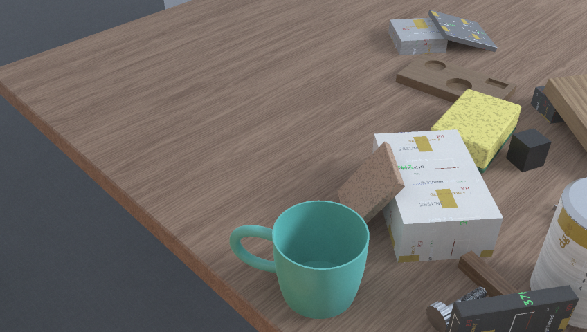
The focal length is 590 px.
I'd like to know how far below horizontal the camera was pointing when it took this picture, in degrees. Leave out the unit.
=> 39
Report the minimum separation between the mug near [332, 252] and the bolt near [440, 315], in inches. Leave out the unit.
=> 2.3
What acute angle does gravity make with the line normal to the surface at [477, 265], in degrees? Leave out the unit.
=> 1
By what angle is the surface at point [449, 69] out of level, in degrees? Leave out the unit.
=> 1
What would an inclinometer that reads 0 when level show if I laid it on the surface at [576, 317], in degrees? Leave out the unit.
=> 90
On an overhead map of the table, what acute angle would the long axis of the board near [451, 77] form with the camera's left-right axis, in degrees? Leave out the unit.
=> 38
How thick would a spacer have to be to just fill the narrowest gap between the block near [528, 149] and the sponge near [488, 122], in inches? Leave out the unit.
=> 0.4
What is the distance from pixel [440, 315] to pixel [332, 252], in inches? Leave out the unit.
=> 4.5
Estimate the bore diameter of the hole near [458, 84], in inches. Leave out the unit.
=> 1.3
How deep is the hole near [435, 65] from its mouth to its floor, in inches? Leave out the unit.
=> 0.2
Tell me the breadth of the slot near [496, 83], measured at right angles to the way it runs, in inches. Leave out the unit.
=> 0.6
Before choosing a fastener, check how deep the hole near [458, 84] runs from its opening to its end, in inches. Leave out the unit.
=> 0.3
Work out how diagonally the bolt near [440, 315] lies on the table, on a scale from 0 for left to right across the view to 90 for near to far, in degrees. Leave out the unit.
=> 32
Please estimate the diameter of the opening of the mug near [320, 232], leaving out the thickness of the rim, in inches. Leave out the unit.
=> 3.0
